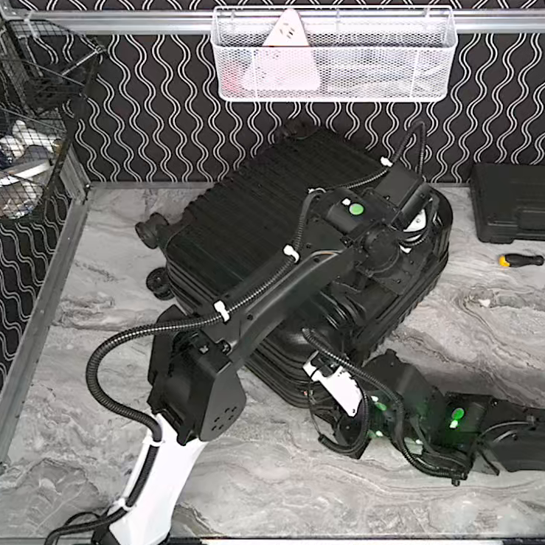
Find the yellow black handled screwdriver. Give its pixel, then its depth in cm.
(507, 259), 107.7 cm
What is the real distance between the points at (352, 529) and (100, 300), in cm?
60.0
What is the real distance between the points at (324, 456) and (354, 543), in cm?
12.8
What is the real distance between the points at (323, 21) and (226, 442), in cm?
71.1
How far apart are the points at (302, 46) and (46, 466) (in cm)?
78.1
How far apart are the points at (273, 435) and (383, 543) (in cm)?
22.5
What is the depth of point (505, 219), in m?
1.093
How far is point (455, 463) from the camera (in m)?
0.602
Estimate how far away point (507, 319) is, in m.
1.018
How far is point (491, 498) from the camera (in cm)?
82.5
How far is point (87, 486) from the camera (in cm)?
83.4
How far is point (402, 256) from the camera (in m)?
0.753
